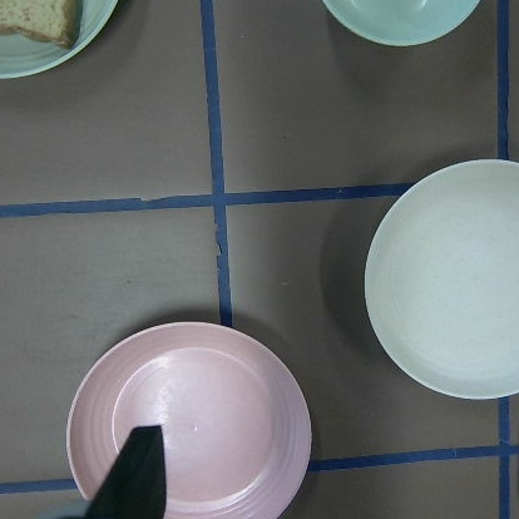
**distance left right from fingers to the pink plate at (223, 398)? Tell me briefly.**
7.4 cm to the left or so.

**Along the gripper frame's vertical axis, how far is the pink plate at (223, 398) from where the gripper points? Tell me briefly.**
Shift 12.9 cm down.

